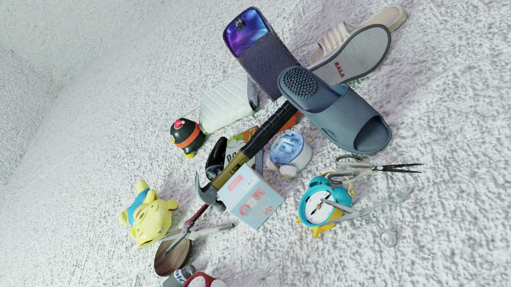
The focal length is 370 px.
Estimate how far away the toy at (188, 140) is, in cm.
111.7
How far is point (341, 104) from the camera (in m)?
0.680
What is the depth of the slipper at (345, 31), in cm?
93.3
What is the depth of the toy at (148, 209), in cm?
101.1
